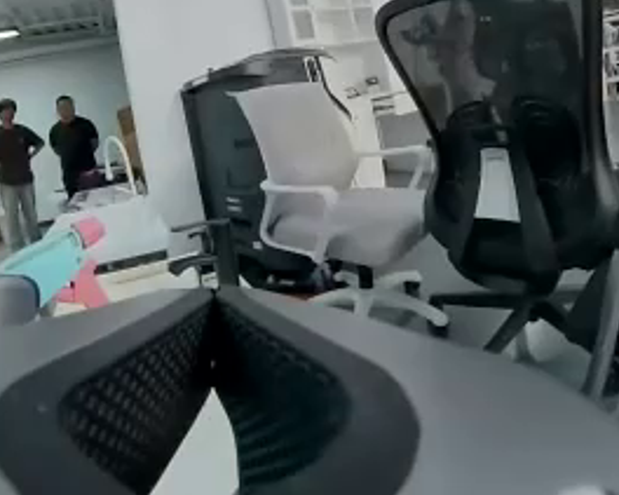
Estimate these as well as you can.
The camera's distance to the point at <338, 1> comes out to 249 cm.
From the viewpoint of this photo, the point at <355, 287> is 135 cm away.
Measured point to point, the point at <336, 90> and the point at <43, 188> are 419 cm apart.
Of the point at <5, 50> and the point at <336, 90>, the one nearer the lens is the point at <336, 90>.
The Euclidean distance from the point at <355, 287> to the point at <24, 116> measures 468 cm.
